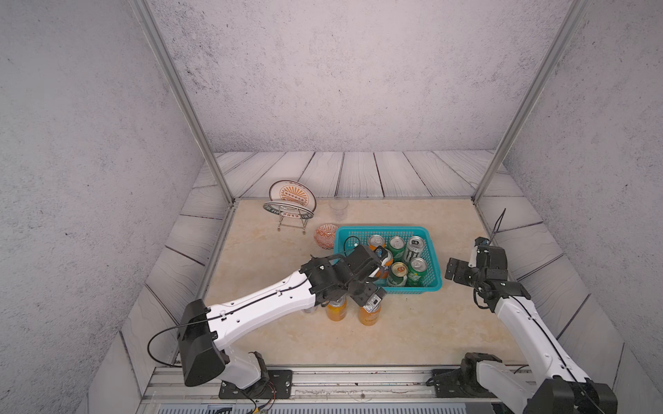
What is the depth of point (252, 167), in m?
1.135
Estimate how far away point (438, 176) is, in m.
1.176
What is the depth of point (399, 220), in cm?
115.1
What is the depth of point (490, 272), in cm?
63.2
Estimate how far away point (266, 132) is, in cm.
101.2
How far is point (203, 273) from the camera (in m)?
1.039
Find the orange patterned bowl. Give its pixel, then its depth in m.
(324, 234), 1.073 m
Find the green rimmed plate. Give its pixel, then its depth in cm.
(283, 208), 102.6 cm
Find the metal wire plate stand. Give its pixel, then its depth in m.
(298, 218), 1.087 m
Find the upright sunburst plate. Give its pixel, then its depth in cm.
(288, 190), 105.5 cm
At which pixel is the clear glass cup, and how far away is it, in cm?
(339, 205), 109.1 cm
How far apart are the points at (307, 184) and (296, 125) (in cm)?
28.8
